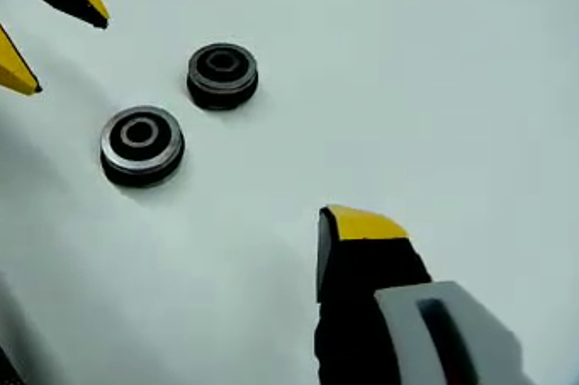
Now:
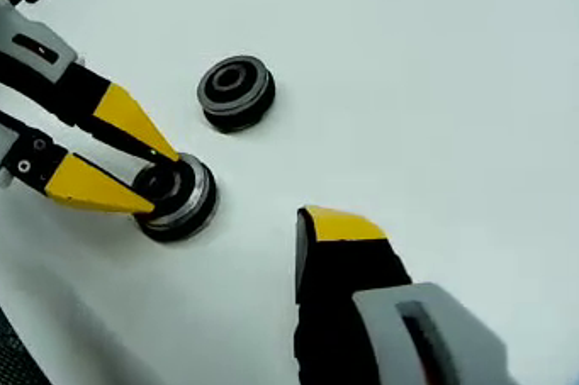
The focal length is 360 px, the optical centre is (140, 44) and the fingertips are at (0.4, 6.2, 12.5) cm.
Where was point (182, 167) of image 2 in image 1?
[162, 124]
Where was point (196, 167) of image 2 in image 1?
[173, 128]
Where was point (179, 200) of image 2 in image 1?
[149, 152]
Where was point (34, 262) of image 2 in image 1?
out of view
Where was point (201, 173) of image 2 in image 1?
[176, 135]
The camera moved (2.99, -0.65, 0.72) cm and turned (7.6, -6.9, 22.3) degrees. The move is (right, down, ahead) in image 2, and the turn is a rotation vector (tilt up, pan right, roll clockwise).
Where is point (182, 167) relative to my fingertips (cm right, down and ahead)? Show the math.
Same point in image 1: (162, 124)
Lens distortion: small
Corrected for the turn = (162, 124) rotated by (-7.6, 6.9, -22.3) degrees = (247, 153)
Disparity in x = 247 − 182 = 65 px
Pixels from centre = 247 − 140 = 107 px
Depth = (focal length × move right − pixels from centre × move ahead) / disparity = (360 × 2.99 − 107 × 0.72) / 65 = (1076.4 − 77.04) / 65 = 999.36 / 65 = 15.4 cm
Right of the camera ≈ 1.9 cm
Down from the camera ≈ 5.5 cm
Offset = (right, down, depth) − fingertips = (1.9, 5.5, 15.4) − (0.4, 6.2, 12.5) = (1.5, -0.7, 2.9) cm
Between the fingers? no
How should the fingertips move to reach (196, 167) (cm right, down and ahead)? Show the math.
Same point in image 1: (173, 128)
Lens distortion: small
Corrected for the turn = (173, 128) rotated by (-7.6, 6.9, -22.3) degrees = (260, 153)
Disparity in x = 260 − 196 = 64 px
Pixels from centre = 260 − 140 = 120 px
Depth = (focal length × move right − pixels from centre × move ahead) / disparity = (360 × 2.99 − 120 × 0.72) / 64 = (1076.4 − 86.4) / 64 = 990 / 64 = 15.5 cm
Right of the camera ≈ 2.5 cm
Down from the camera ≈ 5.6 cm
Offset = (right, down, depth) − fingertips = (2.5, 5.6, 15.5) − (0.4, 6.2, 12.5) = (2.1, -0.6, 3.0) cm
Between the fingers? no
